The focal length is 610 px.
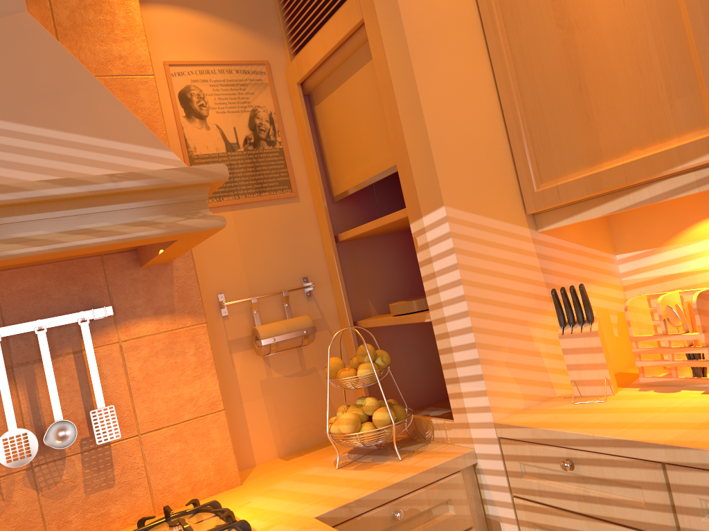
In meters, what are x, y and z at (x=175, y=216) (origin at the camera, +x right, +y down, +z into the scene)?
(-0.37, -0.10, 1.26)

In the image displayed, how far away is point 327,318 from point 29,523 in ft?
3.43

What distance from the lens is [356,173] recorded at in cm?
202

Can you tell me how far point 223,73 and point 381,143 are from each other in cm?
63

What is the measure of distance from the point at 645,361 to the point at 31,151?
1494 mm

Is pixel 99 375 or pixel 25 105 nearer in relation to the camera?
pixel 25 105

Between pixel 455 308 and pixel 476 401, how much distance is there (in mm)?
246

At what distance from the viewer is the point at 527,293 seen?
1.65m

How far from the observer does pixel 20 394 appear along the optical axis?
153cm

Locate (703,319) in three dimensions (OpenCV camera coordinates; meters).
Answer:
(0.81, 0.13, 1.43)

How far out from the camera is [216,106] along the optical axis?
204cm

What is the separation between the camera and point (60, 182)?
3.70 feet

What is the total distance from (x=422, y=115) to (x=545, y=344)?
2.28ft

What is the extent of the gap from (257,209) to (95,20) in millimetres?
725

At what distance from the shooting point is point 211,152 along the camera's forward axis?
2.01 metres

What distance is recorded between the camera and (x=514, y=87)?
165 centimetres

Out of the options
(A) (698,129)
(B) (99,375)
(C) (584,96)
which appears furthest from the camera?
(B) (99,375)

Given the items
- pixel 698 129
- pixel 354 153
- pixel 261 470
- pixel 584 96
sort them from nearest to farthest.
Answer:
pixel 698 129
pixel 584 96
pixel 261 470
pixel 354 153

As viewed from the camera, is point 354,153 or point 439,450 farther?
point 354,153

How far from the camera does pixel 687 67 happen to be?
1.25 meters

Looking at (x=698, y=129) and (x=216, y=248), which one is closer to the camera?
(x=698, y=129)

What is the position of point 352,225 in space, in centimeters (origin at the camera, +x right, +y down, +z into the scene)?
(-1, -15, 223)

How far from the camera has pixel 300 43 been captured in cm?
211
